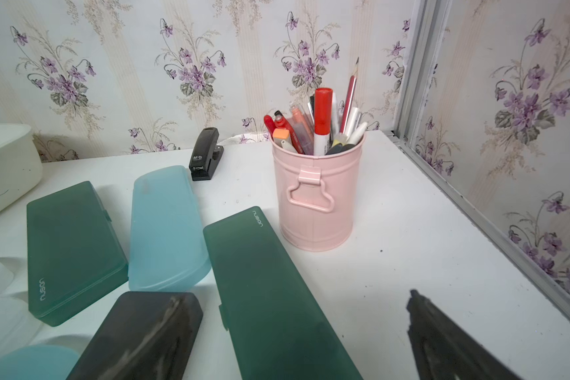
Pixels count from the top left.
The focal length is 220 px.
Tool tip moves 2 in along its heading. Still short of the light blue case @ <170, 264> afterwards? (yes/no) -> Yes
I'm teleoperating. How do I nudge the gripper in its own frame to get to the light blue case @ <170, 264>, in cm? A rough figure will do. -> You'd move 12 cm left, 8 cm down and 10 cm forward.
